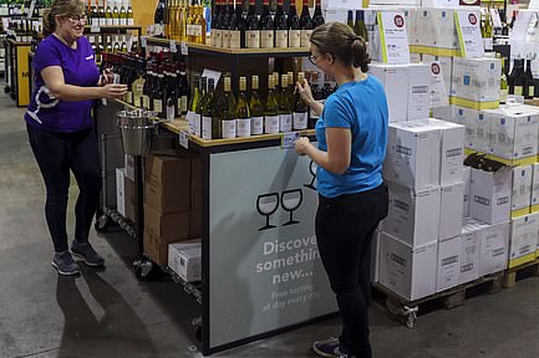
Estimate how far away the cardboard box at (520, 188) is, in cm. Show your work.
Opposite edges: (522, 165), (519, 216)
Actual size ≈ 30.5 cm
Apparent size = sqrt((522 - 519)^2 + (216 - 165)^2) = 51 px
Focal length ≈ 620 px
Depth = focal length * actual size / apparent size = 620 * 30.5 / 51 = 370.8 cm
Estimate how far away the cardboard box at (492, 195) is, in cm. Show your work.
Opposite edges: (490, 171), (490, 224)
Actual size ≈ 30.9 cm
Apparent size = 224 - 171 = 53 px
Depth = focal length * actual size / apparent size = 620 * 30.9 / 53 = 361.5 cm
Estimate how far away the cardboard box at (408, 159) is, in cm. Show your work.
Opposite edges: (413, 121), (413, 190)
Actual size ≈ 35.4 cm
Apparent size = 190 - 121 = 69 px
Depth = focal length * actual size / apparent size = 620 * 35.4 / 69 = 318.1 cm
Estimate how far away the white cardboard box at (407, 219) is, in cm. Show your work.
Opposite edges: (412, 189), (412, 246)
Actual size ≈ 29.5 cm
Apparent size = 246 - 189 = 57 px
Depth = focal length * actual size / apparent size = 620 * 29.5 / 57 = 320.9 cm
